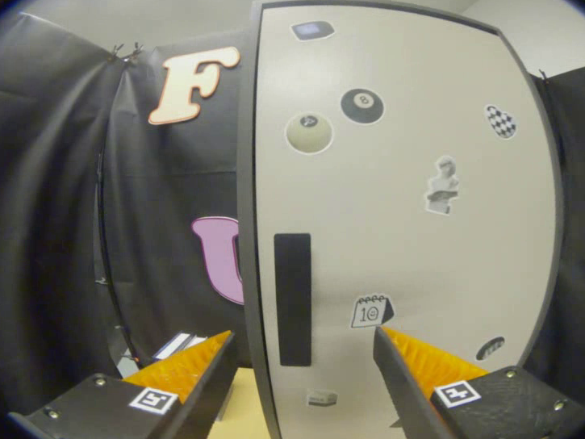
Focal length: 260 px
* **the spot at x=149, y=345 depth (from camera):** 0.819m
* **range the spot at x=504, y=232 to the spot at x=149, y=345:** 1.142m
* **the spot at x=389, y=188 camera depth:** 0.233m
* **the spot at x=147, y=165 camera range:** 0.801m
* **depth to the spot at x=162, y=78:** 0.773m
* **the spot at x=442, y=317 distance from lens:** 0.231m
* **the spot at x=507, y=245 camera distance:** 0.222m
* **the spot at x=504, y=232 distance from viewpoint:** 0.222m
